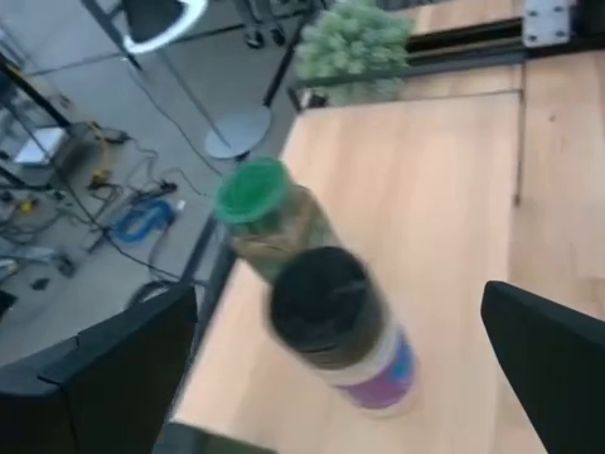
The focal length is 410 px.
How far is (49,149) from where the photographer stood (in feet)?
8.147

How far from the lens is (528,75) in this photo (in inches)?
20.57

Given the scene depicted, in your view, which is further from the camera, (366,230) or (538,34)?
(538,34)

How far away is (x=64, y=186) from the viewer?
2.438 metres

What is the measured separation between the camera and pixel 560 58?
51.7 centimetres

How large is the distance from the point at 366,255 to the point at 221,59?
2.730 m

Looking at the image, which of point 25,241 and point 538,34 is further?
point 25,241

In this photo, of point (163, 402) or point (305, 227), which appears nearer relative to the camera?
point (163, 402)

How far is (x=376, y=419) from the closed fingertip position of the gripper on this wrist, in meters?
0.148

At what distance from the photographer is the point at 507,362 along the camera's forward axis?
0.313 feet

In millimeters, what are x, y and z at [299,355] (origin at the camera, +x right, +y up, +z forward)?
(-1, -48, 151)

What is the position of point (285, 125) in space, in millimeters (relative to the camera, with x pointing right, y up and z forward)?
(-84, 506, 2046)

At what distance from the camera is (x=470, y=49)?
1.866 feet

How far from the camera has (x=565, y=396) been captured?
7.7 cm

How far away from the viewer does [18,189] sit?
2572mm

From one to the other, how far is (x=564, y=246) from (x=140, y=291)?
5.516 ft

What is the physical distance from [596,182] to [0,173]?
3010 mm

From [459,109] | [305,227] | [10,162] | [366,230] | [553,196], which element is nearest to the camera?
[305,227]

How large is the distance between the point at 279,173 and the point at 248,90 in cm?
230.1

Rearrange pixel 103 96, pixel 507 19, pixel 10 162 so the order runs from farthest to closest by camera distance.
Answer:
pixel 103 96
pixel 10 162
pixel 507 19

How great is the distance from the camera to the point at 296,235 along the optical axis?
21.9 centimetres

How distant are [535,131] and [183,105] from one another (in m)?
2.393

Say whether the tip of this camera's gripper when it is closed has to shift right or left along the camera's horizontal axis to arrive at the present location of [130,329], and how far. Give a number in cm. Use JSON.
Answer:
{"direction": "left", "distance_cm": 4.4}

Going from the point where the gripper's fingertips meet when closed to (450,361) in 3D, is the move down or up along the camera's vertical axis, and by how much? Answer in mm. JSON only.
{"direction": "down", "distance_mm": 56}

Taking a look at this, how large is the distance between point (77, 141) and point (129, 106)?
0.436 meters

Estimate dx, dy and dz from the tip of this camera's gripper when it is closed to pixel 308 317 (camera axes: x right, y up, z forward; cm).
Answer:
(-1.0, -1.3, 4.2)

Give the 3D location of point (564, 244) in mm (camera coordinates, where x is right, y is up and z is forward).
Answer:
(252, -16, 386)
